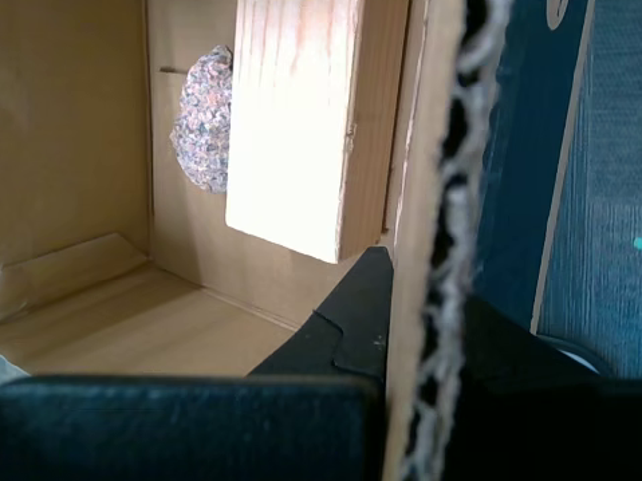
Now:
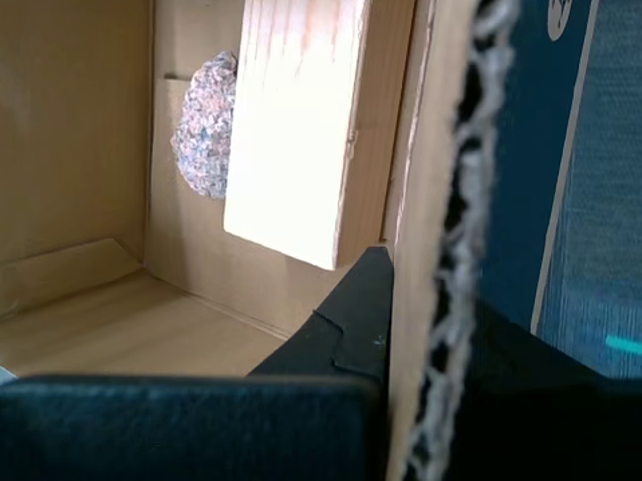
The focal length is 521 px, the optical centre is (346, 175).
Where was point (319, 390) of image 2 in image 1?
on the gripper
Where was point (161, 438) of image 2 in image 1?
on the gripper
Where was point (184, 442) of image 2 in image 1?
on the gripper
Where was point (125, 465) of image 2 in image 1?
on the gripper
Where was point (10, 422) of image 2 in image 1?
on the gripper
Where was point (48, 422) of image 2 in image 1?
on the gripper
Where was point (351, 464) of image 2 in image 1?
on the gripper
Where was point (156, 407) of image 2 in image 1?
on the gripper
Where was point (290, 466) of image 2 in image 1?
on the gripper
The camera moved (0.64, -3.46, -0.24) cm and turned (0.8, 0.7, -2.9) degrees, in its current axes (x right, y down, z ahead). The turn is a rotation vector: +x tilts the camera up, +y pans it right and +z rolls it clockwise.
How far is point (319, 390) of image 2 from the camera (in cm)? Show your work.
Match in image 1: it moves with the camera, so can't triangulate
Estimated depth ≈ 3.4 cm
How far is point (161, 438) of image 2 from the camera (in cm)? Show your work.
Match in image 1: it moves with the camera, so can't triangulate
Estimated depth ≈ 3.5 cm
